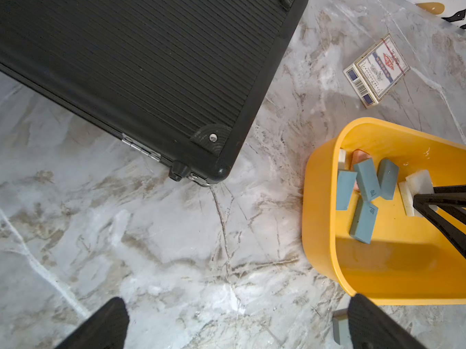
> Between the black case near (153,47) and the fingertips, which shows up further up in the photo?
the black case near (153,47)
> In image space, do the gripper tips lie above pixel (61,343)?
yes
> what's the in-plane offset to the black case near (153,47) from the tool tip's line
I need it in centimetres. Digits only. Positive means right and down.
[-6.3, -9.0]
